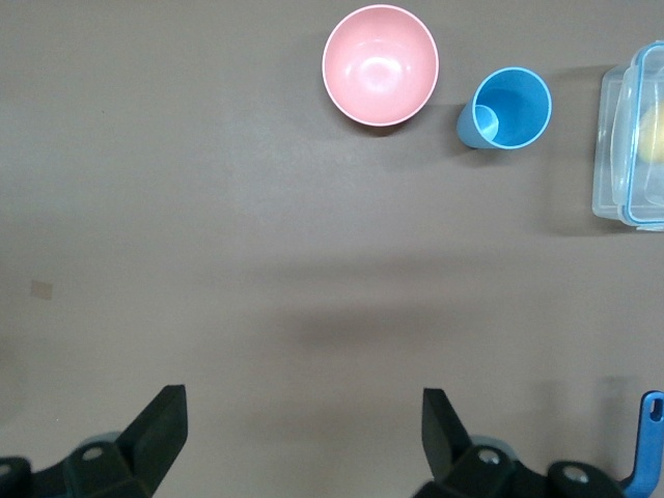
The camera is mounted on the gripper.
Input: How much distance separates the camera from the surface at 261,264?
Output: 0.548 meters.
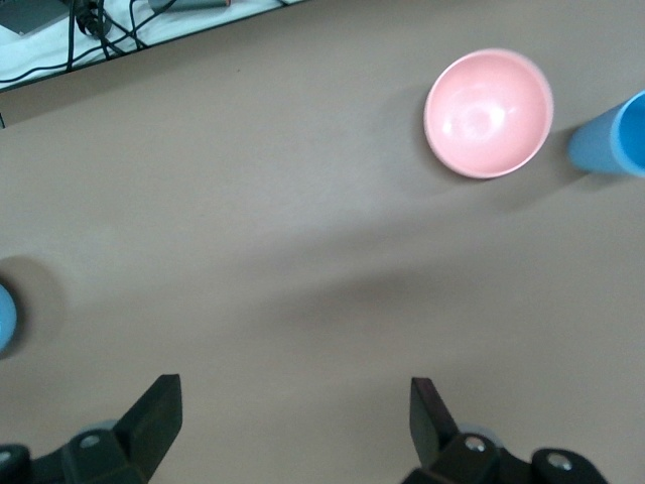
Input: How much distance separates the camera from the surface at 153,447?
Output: 0.126 meters.
